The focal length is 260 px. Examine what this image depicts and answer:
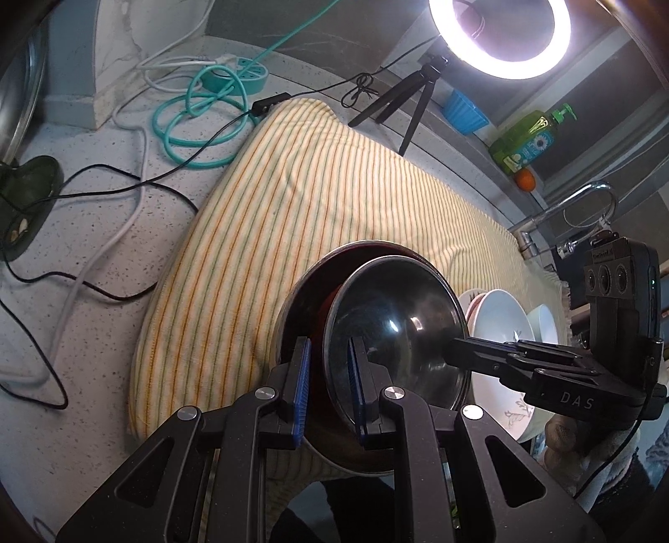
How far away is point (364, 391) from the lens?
78mm

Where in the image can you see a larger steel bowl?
(301, 301)

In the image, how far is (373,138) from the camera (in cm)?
37.9

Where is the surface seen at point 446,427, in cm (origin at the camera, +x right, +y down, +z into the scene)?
(3.6, 4.6, 6.4)

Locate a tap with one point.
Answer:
[555,208]

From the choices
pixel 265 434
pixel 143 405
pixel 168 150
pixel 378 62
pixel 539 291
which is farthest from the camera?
pixel 539 291

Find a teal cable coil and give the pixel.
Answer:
(202,143)

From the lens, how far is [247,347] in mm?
155

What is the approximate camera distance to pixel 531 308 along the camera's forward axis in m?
0.378

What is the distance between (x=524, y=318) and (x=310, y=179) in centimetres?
29.0

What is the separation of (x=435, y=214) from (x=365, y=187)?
10.8 centimetres

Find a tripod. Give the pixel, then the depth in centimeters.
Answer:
(430, 74), 25.9 centimeters

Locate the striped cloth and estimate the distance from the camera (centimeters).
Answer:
[292, 208], 21.0 centimeters

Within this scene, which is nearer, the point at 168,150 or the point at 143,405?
the point at 143,405

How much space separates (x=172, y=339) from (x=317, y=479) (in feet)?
0.465

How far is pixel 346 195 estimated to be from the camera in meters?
0.244

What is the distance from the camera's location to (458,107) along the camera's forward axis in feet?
1.220

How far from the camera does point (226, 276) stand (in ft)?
0.541

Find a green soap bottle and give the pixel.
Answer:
[531, 133]

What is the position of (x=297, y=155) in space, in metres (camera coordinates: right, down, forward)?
(-0.033, -0.122, 0.234)

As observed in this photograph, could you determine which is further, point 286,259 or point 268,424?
point 286,259

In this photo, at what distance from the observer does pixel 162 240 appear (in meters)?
0.175

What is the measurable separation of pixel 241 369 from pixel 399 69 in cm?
57.9
